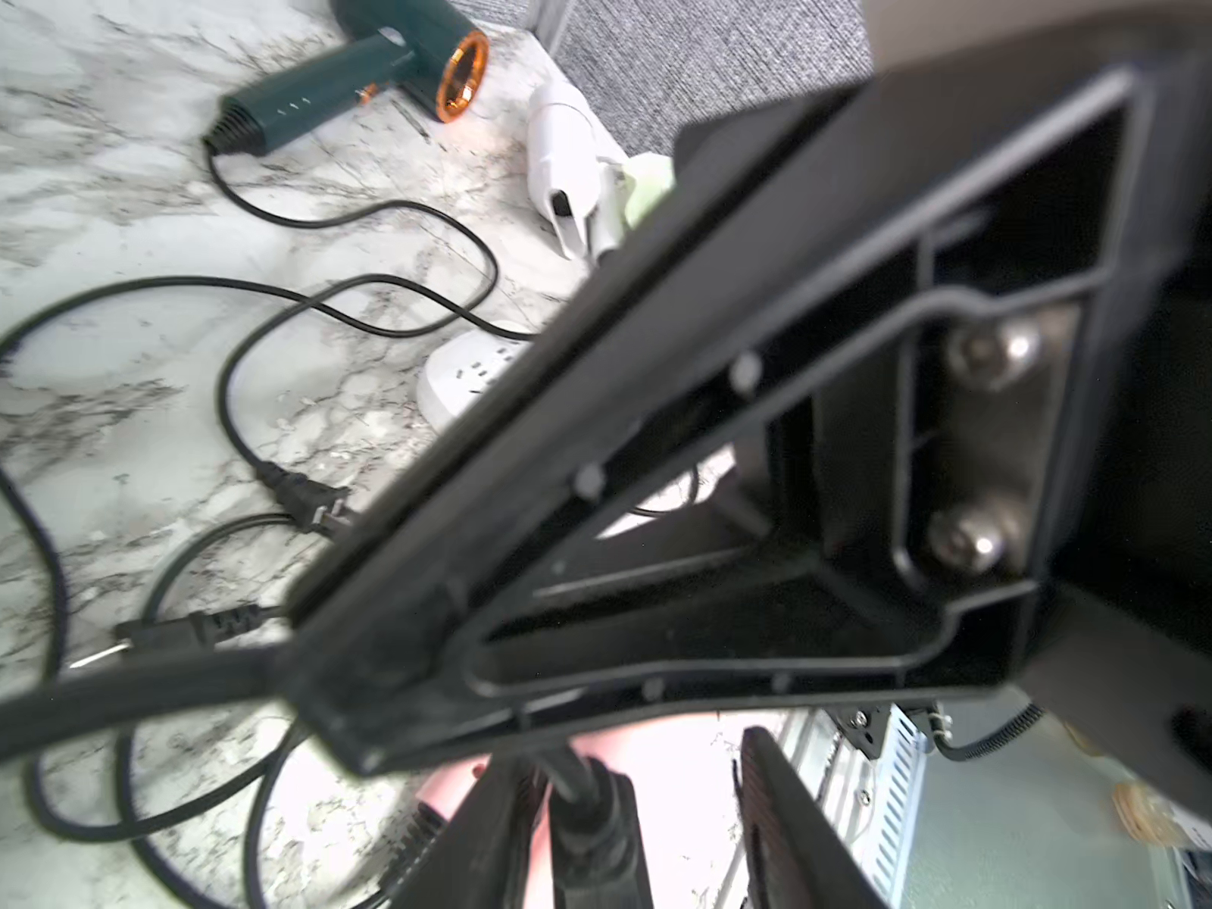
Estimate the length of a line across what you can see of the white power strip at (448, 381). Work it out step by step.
Physical size ~ 6.6 cm
Edge pixels: (420, 410), (494, 336)
Size in the image = sqrt((494 - 420)**2 + (410 - 336)**2) = 105 px
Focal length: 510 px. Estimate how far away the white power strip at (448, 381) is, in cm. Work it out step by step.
Distance from the camera = focal length * physical size / size in the image = 510 * 6.6 / 105 = 32.1 cm
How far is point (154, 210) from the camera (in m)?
0.279
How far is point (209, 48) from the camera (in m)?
0.349
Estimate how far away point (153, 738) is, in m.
0.192
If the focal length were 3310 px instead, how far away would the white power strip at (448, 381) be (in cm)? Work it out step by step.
Distance from the camera = focal length * physical size / size in the image = 3310 * 6.6 / 105 = 208.1 cm
